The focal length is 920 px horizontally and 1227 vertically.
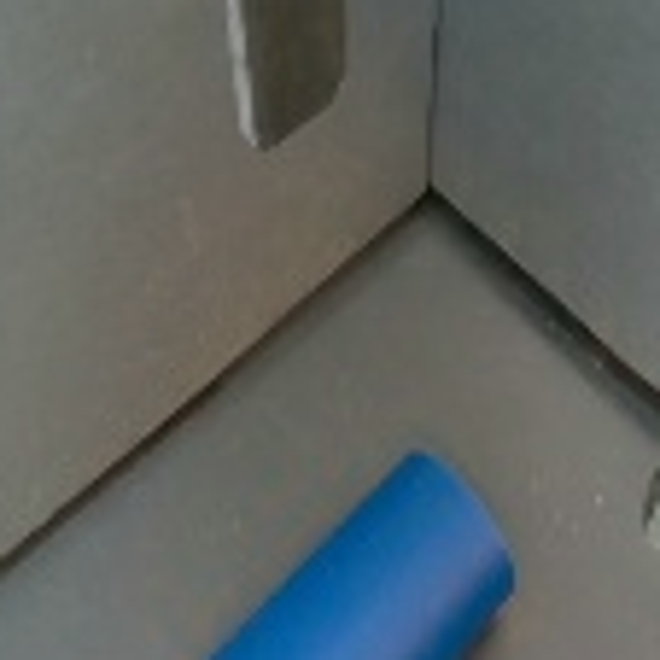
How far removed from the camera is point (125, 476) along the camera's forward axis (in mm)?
353

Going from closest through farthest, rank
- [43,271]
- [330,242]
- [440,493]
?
[440,493] → [43,271] → [330,242]

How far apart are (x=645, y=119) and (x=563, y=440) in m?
0.101

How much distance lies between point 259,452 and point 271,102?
0.624 ft

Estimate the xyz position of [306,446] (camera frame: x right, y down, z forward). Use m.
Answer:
(-0.009, 0.034, 0.356)

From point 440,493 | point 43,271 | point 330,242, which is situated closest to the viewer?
point 440,493

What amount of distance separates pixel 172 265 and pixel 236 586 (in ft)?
0.318

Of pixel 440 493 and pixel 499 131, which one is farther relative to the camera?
pixel 499 131

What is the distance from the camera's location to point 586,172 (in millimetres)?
372

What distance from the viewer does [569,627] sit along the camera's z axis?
30.7cm

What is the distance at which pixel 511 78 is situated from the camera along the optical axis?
39.5cm

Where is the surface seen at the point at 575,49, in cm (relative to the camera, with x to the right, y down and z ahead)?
(10.1, -8.6, 38.0)

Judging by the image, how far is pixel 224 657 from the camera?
277 millimetres

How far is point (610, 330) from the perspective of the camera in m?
0.360

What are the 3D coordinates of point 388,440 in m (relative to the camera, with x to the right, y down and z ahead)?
(0.023, 0.033, 0.354)

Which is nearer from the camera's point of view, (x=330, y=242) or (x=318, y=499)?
(x=318, y=499)

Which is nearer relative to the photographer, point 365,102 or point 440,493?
point 440,493

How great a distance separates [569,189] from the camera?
1.232 ft

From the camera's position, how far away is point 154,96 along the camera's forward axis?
0.358 m

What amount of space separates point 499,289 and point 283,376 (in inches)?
3.83

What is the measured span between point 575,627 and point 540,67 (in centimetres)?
18.0

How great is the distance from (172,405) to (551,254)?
160 millimetres

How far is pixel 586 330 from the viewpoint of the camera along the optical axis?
1.237ft
